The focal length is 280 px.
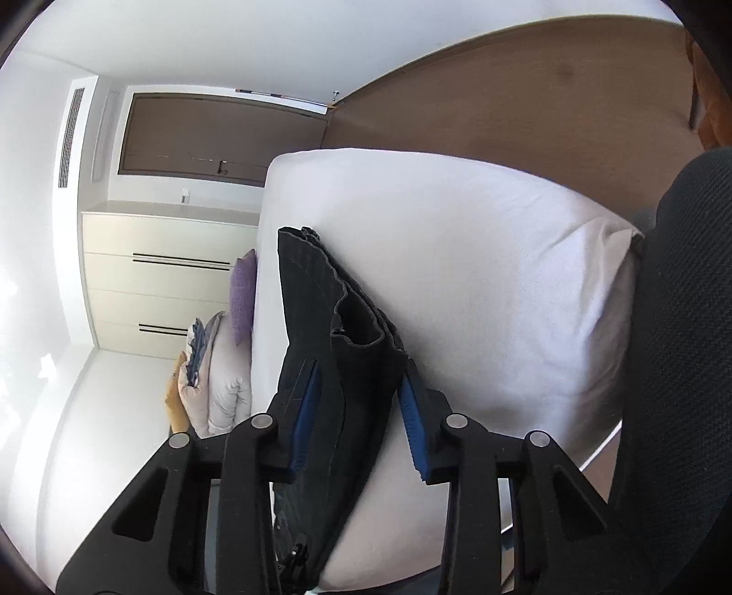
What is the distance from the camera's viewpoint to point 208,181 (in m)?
2.522

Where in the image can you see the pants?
(338, 315)

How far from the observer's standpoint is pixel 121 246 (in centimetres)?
192.2

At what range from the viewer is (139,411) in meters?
1.814

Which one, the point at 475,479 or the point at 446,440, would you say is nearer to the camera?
the point at 475,479

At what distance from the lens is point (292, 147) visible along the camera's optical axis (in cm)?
273.0

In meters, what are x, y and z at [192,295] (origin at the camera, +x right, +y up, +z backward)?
(-1.612, 0.030, -2.425)

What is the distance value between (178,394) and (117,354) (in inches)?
90.96

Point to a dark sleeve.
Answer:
[686,347]

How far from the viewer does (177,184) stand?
7.844ft

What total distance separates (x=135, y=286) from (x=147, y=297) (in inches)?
6.90

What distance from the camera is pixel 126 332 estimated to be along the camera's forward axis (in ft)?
7.385

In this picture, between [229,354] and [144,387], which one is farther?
[144,387]

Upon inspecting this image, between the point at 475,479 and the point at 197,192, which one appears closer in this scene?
the point at 475,479

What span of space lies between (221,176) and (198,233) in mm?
803

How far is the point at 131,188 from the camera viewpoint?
217.5 centimetres

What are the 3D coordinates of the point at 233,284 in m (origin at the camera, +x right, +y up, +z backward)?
(-0.494, 0.056, -1.047)

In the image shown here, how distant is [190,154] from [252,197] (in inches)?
34.87

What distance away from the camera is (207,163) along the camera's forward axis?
2454 millimetres
